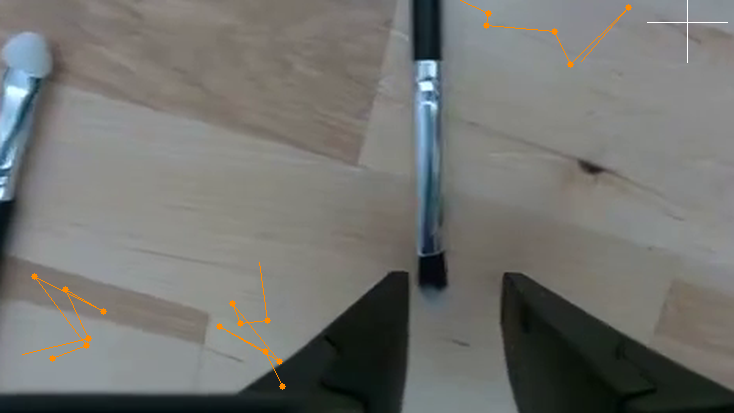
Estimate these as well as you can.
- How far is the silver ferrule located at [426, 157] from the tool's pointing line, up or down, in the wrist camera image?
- 2.7 cm up
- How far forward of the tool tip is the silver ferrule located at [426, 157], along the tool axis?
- 1.0 cm
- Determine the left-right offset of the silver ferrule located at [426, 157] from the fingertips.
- 0.7 cm left
